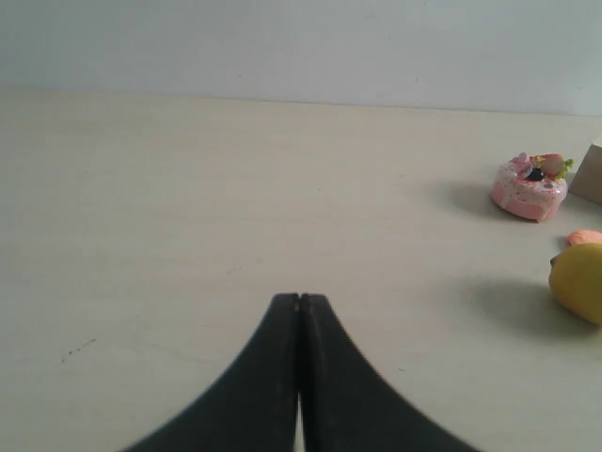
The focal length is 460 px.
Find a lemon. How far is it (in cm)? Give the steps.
Pixel: (578, 282)
Edge pixels: (575, 246), (575, 313)
Apparent size = 313 - 246 = 67 px
Actual size ≈ 4.6 cm
Depth = focal length · actual size / apparent size = 460 · 4.6 / 67 = 31.6 cm
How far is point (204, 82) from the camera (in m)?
0.621
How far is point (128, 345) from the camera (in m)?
0.286
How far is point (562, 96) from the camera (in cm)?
66.1
